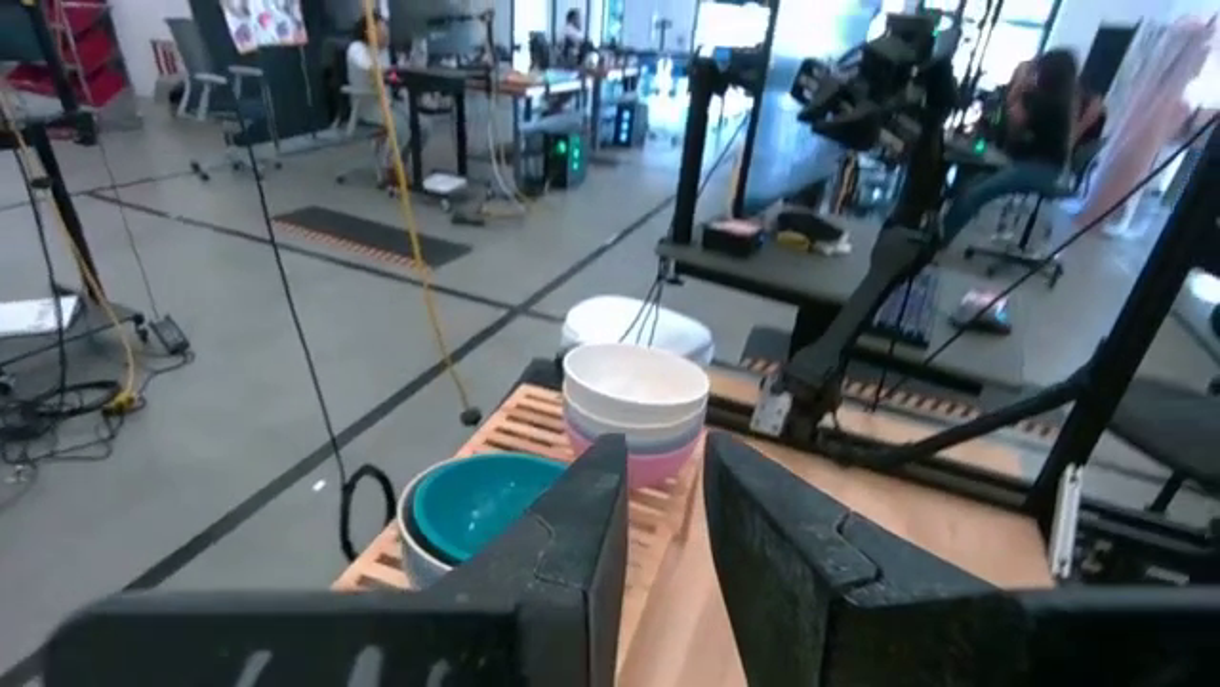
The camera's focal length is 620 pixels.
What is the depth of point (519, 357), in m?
2.802
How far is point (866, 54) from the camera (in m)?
0.727
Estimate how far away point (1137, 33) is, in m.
4.711
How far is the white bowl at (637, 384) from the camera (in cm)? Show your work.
Actual size ≈ 14.6 cm
Edges: (565, 384), (708, 384)
Apparent size = 708 − 565 = 143 px
Distance = focal length × actual size / apparent size = 620 × 14.6 / 143 = 63.3 cm
